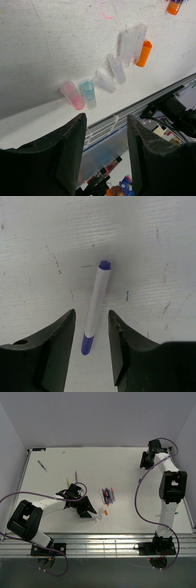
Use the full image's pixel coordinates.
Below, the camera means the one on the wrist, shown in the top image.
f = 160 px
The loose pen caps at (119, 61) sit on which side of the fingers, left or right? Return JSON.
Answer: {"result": "right"}
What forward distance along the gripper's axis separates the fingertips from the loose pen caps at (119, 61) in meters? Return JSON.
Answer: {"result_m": 0.053}
